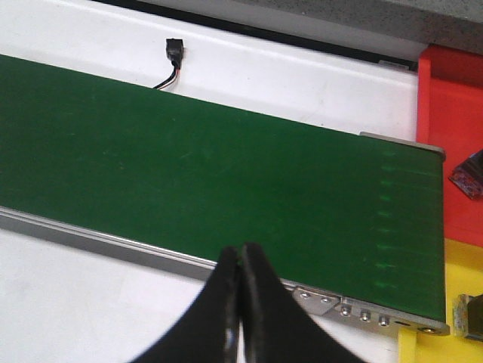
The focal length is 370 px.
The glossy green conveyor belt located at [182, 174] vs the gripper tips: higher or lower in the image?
higher
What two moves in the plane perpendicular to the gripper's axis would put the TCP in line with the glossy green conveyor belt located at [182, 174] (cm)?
5.3 to the left, 4.2 down
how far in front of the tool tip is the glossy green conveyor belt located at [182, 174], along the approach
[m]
0.200
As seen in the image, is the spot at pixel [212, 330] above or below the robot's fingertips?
below
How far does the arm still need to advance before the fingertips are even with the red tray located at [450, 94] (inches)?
14.6
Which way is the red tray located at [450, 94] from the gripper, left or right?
right
